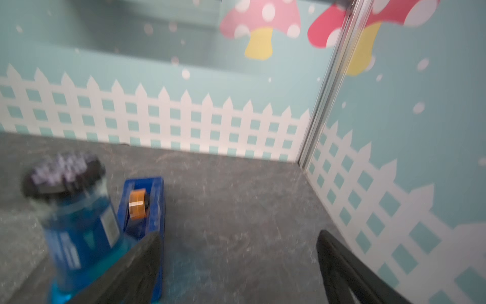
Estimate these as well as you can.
1. What lateral offset do the fingertips have to make up to be aligned with the solid blue tape dispenser at (157, 203)?
left 12.4 centimetres
2. what sideways move puts the gripper in line with the bottle at (78, 226)?
left 9.5 centimetres
3. how far is the bottle at (78, 226) off the gripper line vertically in the hand cam
up 0.4 centimetres
4. What is the depth gap between the gripper fingertips and the solid blue tape dispenser at (157, 203), along the approach direction only?
about 13.1 centimetres
